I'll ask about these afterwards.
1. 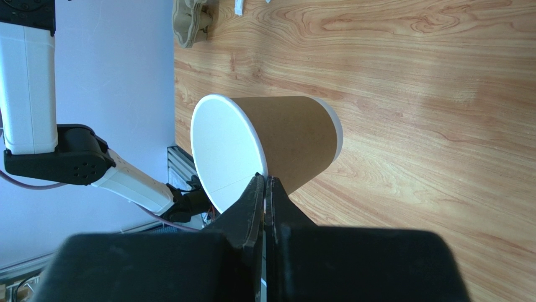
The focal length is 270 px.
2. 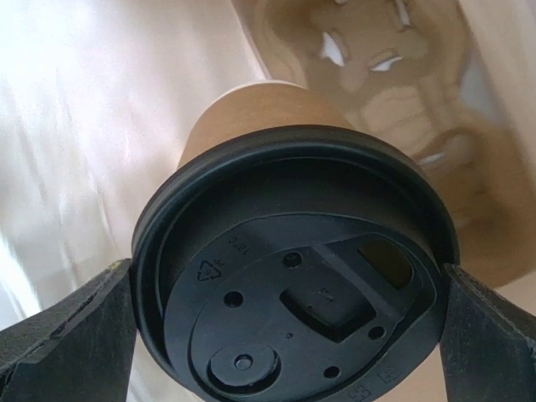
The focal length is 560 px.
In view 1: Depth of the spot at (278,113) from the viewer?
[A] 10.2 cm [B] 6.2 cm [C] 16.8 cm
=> C
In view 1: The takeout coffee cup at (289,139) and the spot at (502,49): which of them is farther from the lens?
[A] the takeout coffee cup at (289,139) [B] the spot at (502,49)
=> B
